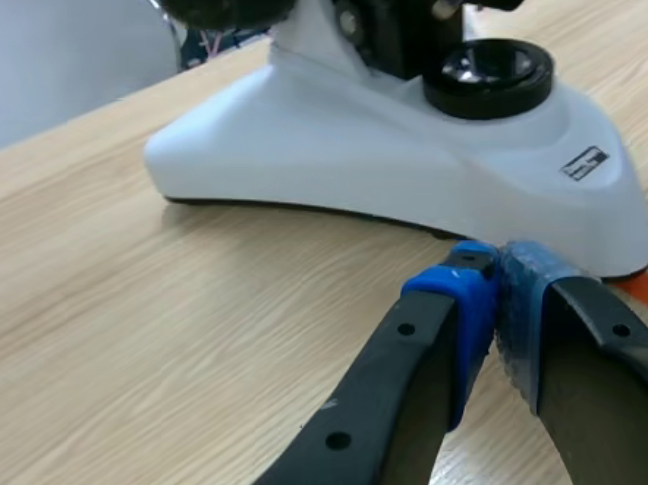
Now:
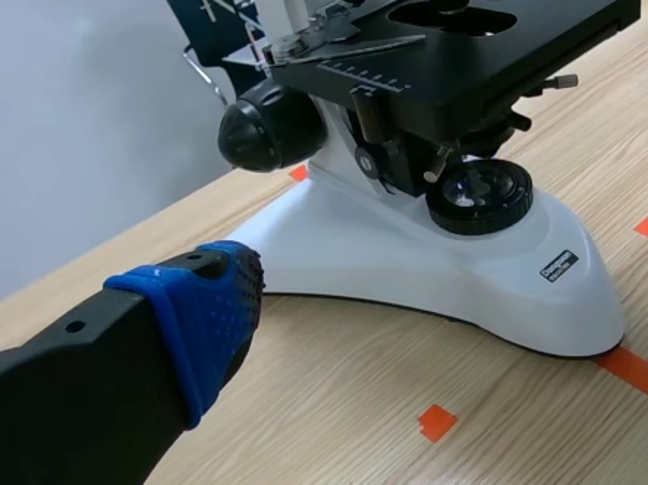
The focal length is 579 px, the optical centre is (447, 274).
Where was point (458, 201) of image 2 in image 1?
[462, 78]
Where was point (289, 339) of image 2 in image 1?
[237, 255]
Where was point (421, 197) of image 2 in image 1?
[414, 79]
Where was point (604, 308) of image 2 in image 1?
[635, 219]
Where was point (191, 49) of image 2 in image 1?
out of view
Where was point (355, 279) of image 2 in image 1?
[324, 180]
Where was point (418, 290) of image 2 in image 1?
[404, 194]
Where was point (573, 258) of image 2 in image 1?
[602, 156]
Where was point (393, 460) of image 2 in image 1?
hidden
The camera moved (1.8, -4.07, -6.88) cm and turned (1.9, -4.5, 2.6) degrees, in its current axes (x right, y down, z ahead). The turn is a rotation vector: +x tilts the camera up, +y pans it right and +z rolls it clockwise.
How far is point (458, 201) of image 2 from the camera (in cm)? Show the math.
Same point in image 1: (462, 78)
Lens distortion: small
Corrected for the turn = (462, 78) rotated by (-1.9, 4.5, -2.6) degrees = (499, 97)
Disparity in y = 97 - 201 = -104 px
Pixels from centre = 97 - 274 = -177 px
Depth = (focal length * move down - pixels from centre * move ahead) / disparity = (579 * (-4.07) - (-177) * (-6.88)) / (-104) = (-2356.53 - 1217.76) / (-104) = -3574.29 / (-104) = 34.4 cm
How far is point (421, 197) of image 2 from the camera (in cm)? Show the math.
Same point in image 1: (414, 79)
Lens distortion: small
Corrected for the turn = (414, 79) rotated by (-1.9, 4.5, -2.6) degrees = (451, 101)
Disparity in y = 101 - 197 = -96 px
Pixels from centre = 101 - 274 = -173 px
Depth = (focal length * move down - pixels from centre * move ahead) / disparity = (579 * (-4.07) - (-173) * (-6.88)) / (-96) = (-2356.53 - 1190.24) / (-96) = -3546.77 / (-96) = 36.9 cm
